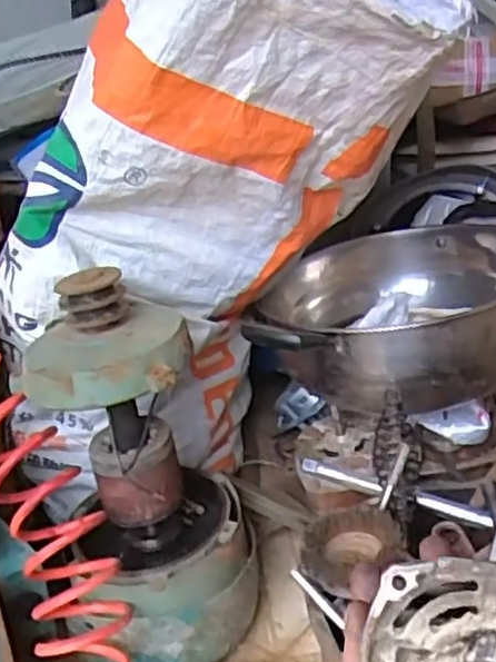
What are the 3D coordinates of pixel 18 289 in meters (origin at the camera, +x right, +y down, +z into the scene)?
(-0.216, -0.039, 0.680)

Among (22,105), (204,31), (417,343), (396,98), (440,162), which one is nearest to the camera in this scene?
(204,31)

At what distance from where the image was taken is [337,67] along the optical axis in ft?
1.828

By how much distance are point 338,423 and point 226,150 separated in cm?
39.8

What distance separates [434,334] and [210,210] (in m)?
0.243

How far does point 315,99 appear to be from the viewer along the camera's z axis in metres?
0.587

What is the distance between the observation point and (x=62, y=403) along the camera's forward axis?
0.574 meters

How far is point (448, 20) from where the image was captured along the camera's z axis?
0.726 meters

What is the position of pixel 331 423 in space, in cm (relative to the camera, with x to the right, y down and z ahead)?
(9.8, 10.7, 88.2)

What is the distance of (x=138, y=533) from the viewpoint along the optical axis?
2.291ft

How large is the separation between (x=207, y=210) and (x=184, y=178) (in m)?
0.062

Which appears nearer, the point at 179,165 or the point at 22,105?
the point at 179,165

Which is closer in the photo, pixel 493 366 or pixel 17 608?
pixel 17 608

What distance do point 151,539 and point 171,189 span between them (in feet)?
1.062

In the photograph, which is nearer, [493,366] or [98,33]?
[98,33]

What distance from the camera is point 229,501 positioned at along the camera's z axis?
0.722 metres

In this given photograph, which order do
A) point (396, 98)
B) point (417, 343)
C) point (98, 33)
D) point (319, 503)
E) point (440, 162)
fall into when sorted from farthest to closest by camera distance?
1. point (440, 162)
2. point (319, 503)
3. point (417, 343)
4. point (98, 33)
5. point (396, 98)

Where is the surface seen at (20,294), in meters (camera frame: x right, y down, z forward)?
(-0.213, -0.035, 0.679)

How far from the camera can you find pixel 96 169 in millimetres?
585

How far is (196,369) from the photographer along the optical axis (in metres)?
0.854

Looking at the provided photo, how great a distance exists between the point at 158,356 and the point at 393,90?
28.1 cm

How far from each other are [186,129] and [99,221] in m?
0.131

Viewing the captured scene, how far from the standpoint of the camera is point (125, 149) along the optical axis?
0.572 metres
